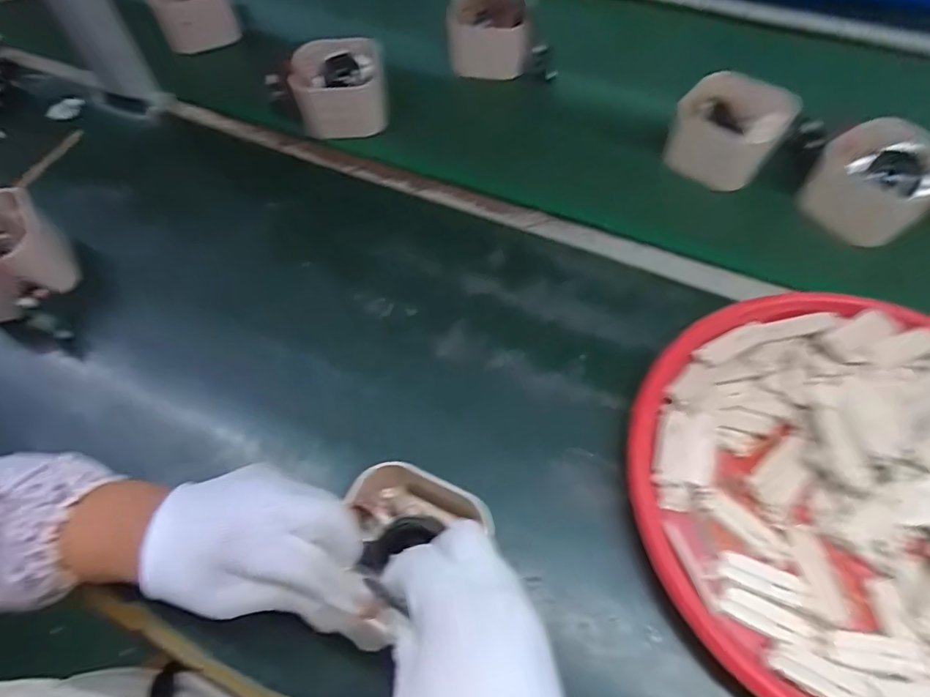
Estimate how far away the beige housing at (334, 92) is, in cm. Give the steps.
Endpoints: (338, 38), (338, 139)
Actual span ≈ 10.9 cm
Span in the image = 139 − 38 = 101 px
Focal length ≈ 530 px
Distance from the camera = focal length × actual span / span in the image = 530 × 10.9 / 101 = 57.2 cm
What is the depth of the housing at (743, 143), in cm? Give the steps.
Endpoints: (754, 78), (703, 185)
Actual span ≈ 11.6 cm
Span in the image = √((754 − 703)² + (185 − 78)²) = 119 px
Distance from the camera = focal length × actual span / span in the image = 530 × 11.6 / 119 = 51.7 cm
